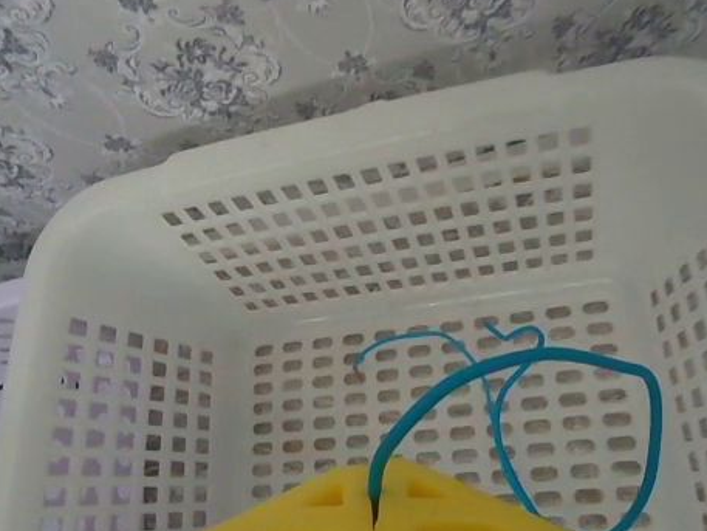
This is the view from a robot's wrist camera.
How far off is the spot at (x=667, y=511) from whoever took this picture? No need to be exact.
22 centimeters
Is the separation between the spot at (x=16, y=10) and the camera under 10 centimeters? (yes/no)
no
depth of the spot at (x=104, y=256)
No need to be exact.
24 centimeters
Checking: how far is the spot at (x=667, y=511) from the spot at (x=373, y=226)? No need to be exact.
16 centimeters
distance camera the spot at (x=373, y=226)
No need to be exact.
24 centimeters
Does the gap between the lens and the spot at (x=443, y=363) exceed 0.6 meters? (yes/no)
no
